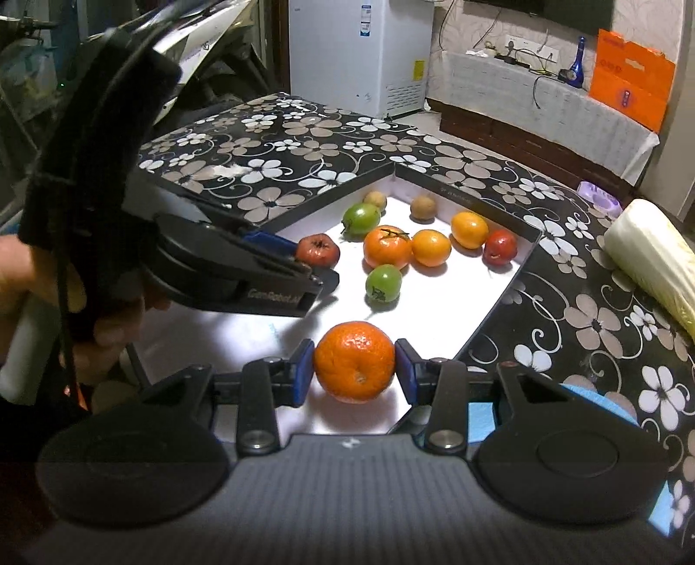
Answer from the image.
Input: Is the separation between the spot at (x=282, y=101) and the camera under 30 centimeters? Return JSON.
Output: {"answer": false}
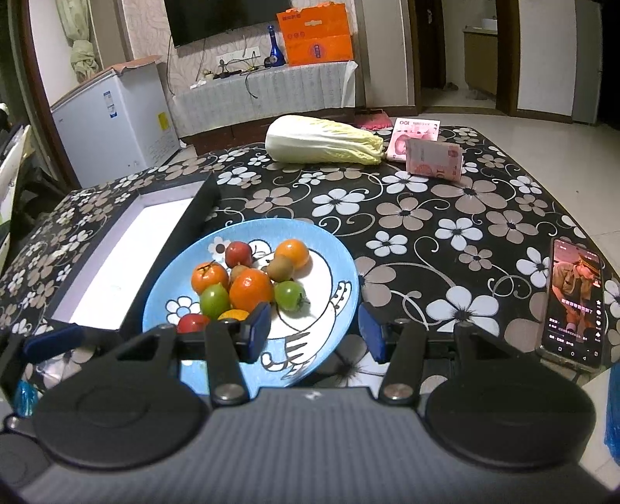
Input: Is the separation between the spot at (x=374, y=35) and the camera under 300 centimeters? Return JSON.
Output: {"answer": true}
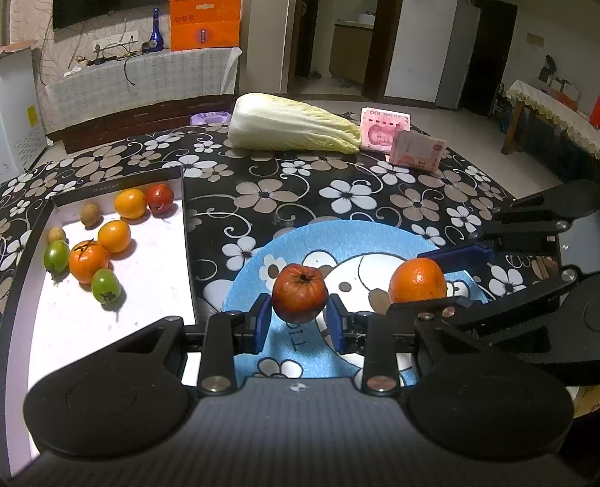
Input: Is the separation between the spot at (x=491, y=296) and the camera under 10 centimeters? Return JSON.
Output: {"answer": false}
